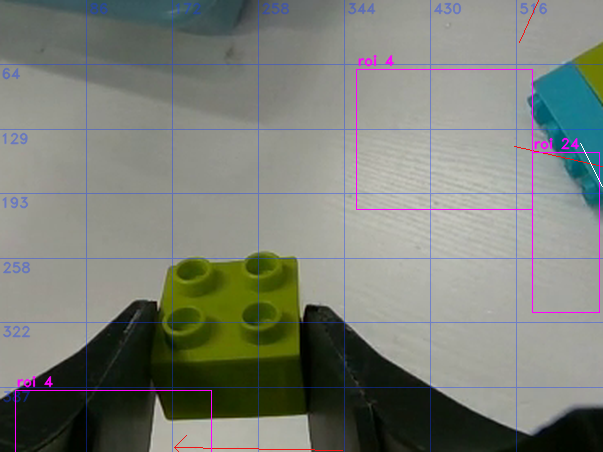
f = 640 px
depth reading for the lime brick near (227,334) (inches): 5.2
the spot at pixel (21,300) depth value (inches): 17.8
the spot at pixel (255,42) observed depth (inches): 16.6
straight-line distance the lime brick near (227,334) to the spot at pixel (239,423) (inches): 9.7
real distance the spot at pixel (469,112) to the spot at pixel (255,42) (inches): 5.9
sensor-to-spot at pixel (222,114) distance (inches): 16.4
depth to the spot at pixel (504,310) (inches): 12.6
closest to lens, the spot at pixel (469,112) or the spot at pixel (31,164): spot at pixel (469,112)
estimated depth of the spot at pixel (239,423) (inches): 14.2
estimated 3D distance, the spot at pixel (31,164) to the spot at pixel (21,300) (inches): 4.3
